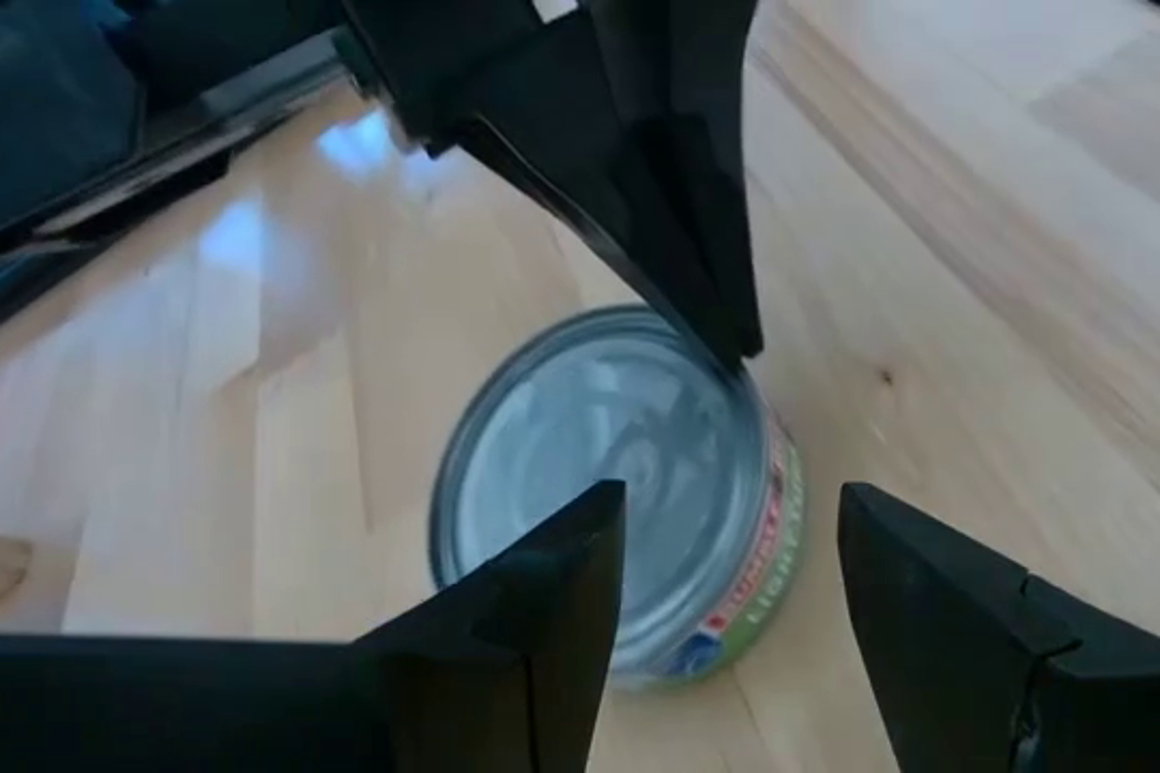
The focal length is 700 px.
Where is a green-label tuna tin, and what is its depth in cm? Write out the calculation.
Position in the image: (604, 404)
Endpoints: (471, 406), (788, 584)
Span in pixels = sqrt((788 - 471)^2 + (584 - 406)^2) = 364 px
Real span ≈ 8.4 cm
Distance from the camera = focal length * real span / span in pixels = 700 * 8.4 / 364 = 16.2 cm
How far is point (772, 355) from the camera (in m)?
0.187
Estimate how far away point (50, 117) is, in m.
0.080
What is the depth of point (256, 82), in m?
0.101
